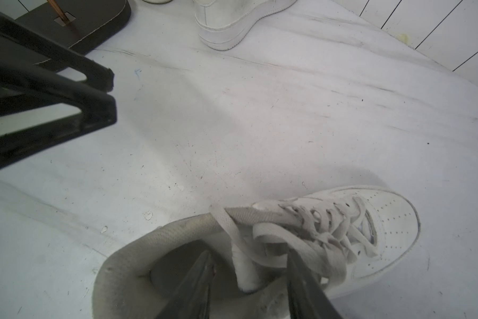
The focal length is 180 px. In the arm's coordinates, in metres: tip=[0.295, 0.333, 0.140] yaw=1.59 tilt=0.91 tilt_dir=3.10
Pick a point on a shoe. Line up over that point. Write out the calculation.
Shoe: pixel (351, 229)
Spot straight below the gripper: (240, 255)
Gap right in the image ≈ 0.092 m
Gap up in the image ≈ 0.021 m
Image right, in the arm's axes = (cos(yaw), sin(yaw)) = (cos(1.59), sin(1.59)) = (-0.019, 1.000)
Image up, in the arm's axes = (-sin(yaw), cos(yaw)) = (-1.000, -0.019)
Move = gap right · image right + gap up · image up = 0.092 · (-0.019, 1.000) + 0.021 · (-1.000, -0.019) = (-0.023, 0.092) m
Target = tip + move = (0.295, 0.333) + (-0.023, 0.092) = (0.272, 0.425) m
Length of the move = √((-0.023)² + 0.092²) = 0.095 m
Already lined up (within 0.02 m)? 0.095 ≥ 0.02, so no
